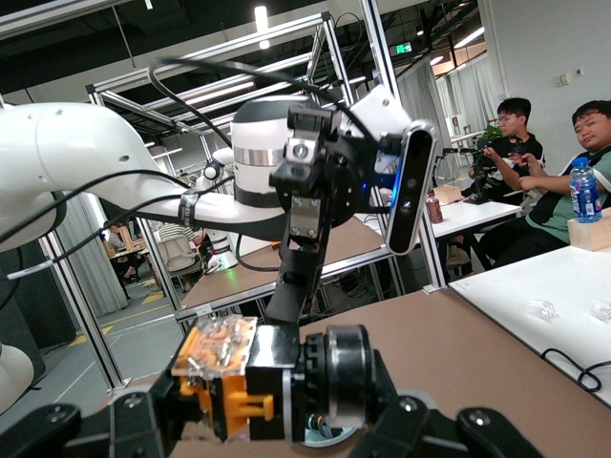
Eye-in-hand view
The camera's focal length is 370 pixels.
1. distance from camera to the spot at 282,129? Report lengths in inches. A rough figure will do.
The distance from the camera to the spot at 282,129 is 14 in.
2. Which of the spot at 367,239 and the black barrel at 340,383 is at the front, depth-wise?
Checking the spot at 367,239 against the black barrel at 340,383, the one with less depth is the black barrel at 340,383.
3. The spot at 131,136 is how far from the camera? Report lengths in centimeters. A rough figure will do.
The spot at 131,136 lies at roughly 43 cm from the camera.
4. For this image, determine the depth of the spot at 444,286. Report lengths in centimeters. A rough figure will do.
In this image, the depth of the spot at 444,286 is roughly 128 cm.
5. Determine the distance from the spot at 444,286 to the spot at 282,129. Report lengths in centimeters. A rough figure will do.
In the real scene, the spot at 444,286 and the spot at 282,129 are separated by 108 cm, point to point.
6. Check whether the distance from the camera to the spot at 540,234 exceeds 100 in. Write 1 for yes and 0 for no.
0
